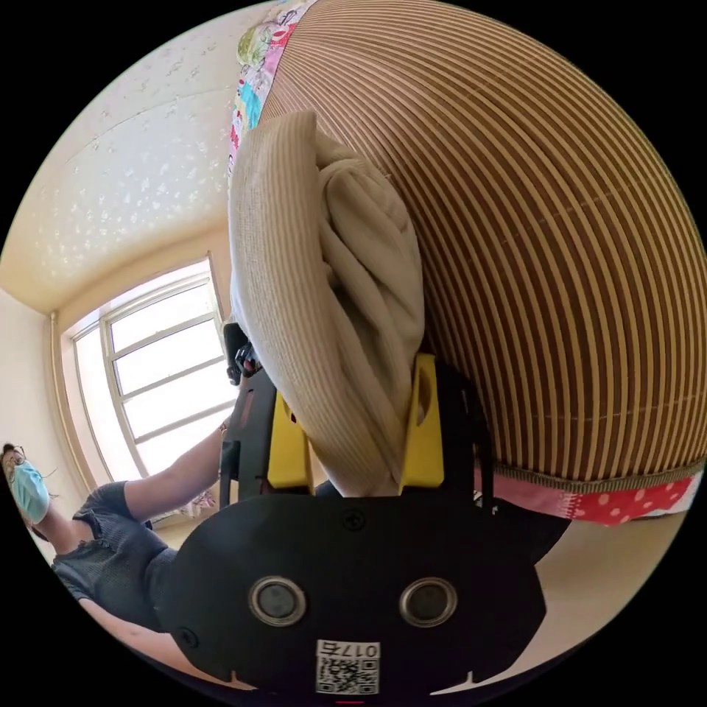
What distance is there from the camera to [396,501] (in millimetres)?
48

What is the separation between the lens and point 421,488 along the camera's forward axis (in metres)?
0.058
